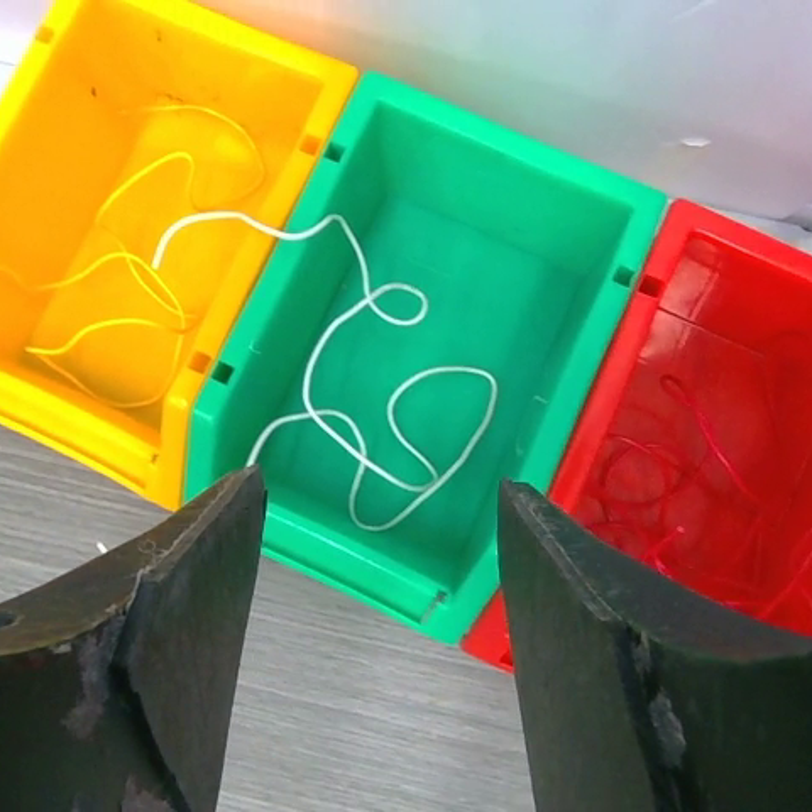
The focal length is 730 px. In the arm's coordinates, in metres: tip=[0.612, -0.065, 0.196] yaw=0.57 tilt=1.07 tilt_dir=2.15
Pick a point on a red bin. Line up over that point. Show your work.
Red bin: at (779, 413)
Where the gripper would land: (393, 521)
Error right in the image ≈ 0.169 m
Error up in the image ≈ 0.047 m
Image right, in the arm's axes = (cos(yaw), sin(yaw)) = (cos(0.57), sin(0.57)) = (0.842, 0.540)
Image up, in the arm's axes = (-sin(yaw), cos(yaw)) = (-0.540, 0.842)
Move = error right · image right + error up · image up = 0.169 · (0.842, 0.540) + 0.047 · (-0.540, 0.842) = (0.117, 0.131) m
New position = tip + move = (0.612, -0.065) + (0.117, 0.131) = (0.729, 0.066) m
Distance to move = √(0.117² + 0.131²) = 0.176 m
Lined up before moving (within 0.02 m)? 0.176 ≥ 0.02, so no
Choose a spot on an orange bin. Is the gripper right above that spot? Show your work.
Orange bin: at (164, 110)
Where the gripper would land: (393, 521)
Error right in the image ≈ -0.109 m
Error up in the image ≈ 0.191 m
Image right, in the arm's axes = (cos(yaw), sin(yaw)) = (cos(0.57), sin(0.57)) = (0.842, 0.540)
Image up, in the arm's axes = (-sin(yaw), cos(yaw)) = (-0.540, 0.842)
Move = error right · image right + error up · image up = -0.109 · (0.842, 0.540) + 0.191 · (-0.540, 0.842) = (-0.195, 0.102) m
New position = tip + move = (0.612, -0.065) + (-0.195, 0.102) = (0.417, 0.037) m
Distance to move = √((-0.195)² + 0.102²) = 0.220 m
Lined up (within 0.02 m)? 0.220 ≥ 0.02, so no
